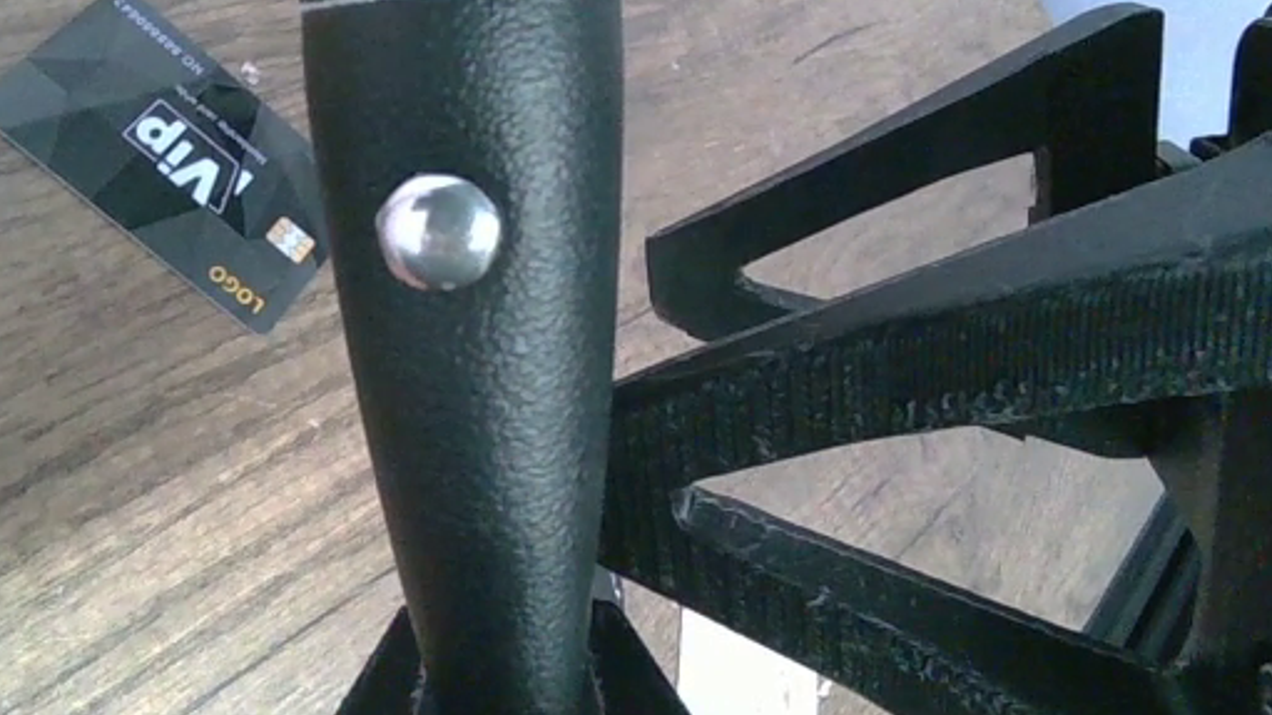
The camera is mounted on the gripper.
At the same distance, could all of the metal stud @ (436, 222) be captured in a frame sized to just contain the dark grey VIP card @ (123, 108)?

yes

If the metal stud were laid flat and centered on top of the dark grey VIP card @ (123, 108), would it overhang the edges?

no

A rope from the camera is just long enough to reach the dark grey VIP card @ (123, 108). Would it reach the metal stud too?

yes

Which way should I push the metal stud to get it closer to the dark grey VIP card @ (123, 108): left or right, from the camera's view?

left

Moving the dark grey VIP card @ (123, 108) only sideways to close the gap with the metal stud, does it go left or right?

right

